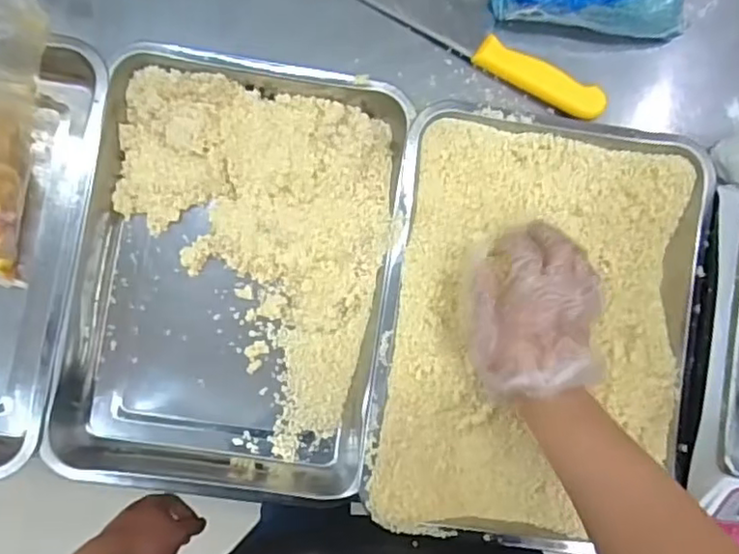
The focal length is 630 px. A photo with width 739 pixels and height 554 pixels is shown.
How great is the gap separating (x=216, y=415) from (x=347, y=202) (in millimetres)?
235

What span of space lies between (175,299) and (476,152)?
0.314 meters

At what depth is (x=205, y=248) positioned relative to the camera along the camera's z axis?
0.584 metres

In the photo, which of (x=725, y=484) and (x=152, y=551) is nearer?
(x=725, y=484)

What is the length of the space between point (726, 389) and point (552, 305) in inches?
6.72

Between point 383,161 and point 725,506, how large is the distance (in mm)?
424

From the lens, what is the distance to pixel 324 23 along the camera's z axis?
2.002ft

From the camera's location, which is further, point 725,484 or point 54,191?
point 54,191

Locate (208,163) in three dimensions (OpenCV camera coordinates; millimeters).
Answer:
(-147, -104, 571)

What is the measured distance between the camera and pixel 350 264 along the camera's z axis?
57.8cm

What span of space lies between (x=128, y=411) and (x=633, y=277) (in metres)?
0.495

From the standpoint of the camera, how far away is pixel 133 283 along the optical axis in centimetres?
58.9

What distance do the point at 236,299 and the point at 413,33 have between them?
0.311m

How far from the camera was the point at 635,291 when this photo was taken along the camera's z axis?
1.989 feet

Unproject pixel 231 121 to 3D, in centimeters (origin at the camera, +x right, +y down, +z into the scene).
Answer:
(-12.6, -14.2, 57.1)

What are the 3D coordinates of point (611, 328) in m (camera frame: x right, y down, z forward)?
(0.225, 0.048, 0.586)

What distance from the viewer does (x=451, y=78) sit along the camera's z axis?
61.5 centimetres

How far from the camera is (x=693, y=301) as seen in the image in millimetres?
579

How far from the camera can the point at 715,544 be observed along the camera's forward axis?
15.77 inches

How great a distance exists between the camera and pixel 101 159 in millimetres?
556
